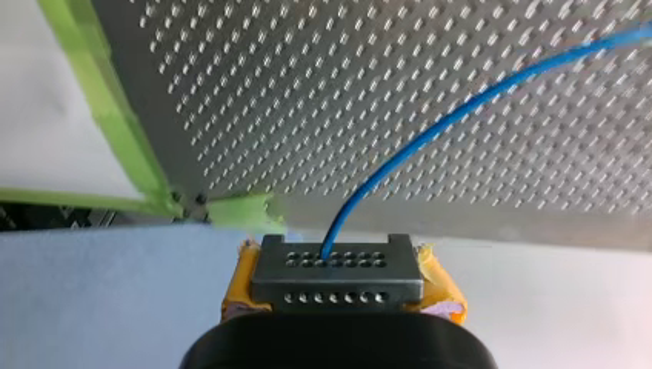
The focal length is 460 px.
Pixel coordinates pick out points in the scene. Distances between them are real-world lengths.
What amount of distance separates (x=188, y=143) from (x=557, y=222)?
0.36 m

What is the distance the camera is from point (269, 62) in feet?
1.16

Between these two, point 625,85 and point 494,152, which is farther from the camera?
point 494,152

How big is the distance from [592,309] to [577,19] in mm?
745

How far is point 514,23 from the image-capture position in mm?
301

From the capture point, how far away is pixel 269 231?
51.4 cm

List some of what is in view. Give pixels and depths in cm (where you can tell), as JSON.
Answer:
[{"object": "cable", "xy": [431, 129]}, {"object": "grey perforated end block", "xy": [335, 269], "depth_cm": 11.2}]

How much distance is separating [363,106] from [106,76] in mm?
216

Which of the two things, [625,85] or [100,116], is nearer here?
[625,85]

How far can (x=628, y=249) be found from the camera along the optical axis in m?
0.46

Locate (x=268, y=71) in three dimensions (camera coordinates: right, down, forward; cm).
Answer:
(-4.6, -9.8, 35.9)

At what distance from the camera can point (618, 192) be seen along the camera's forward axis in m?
0.40

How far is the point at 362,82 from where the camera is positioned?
35.3 centimetres

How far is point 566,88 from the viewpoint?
13.02 inches

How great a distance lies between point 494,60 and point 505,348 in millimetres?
672

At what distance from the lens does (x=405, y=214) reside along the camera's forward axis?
46.8 centimetres

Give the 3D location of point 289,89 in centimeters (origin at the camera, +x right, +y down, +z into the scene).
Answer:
(-3.1, -8.7, 37.4)
